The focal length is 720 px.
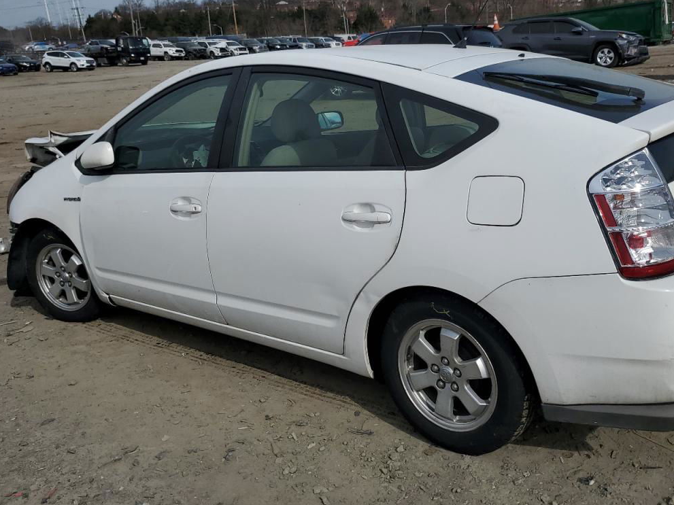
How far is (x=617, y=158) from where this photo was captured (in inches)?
92.9

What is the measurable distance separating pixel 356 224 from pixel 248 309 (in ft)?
2.76

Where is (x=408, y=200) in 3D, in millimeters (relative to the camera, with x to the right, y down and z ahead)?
(279, -204, 2794)

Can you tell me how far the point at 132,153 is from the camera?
4.04 m

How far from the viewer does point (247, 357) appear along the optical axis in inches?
161

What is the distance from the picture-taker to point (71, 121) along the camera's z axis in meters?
16.3

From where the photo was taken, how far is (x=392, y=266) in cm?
284

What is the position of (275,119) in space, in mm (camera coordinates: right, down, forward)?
(-297, -642, 3476)

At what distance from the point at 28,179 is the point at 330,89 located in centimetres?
267

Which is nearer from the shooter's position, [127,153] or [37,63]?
[127,153]

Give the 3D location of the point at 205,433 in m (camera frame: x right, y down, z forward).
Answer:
(-0.59, 0.83, 3.33)

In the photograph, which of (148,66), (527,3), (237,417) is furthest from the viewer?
(527,3)

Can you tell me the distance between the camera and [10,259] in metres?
4.85

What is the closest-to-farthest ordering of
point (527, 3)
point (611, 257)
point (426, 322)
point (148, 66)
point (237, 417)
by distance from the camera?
1. point (611, 257)
2. point (426, 322)
3. point (237, 417)
4. point (148, 66)
5. point (527, 3)

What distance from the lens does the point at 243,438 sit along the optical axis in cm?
327

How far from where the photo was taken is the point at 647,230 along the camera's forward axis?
7.67ft

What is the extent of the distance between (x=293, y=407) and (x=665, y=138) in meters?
2.05

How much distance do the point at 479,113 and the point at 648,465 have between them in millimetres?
1538

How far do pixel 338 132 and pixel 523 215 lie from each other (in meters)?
1.12

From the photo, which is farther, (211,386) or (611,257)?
(211,386)

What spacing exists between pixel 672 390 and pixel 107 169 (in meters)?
3.10

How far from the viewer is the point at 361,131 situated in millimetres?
3104

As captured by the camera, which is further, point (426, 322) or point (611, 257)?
point (426, 322)
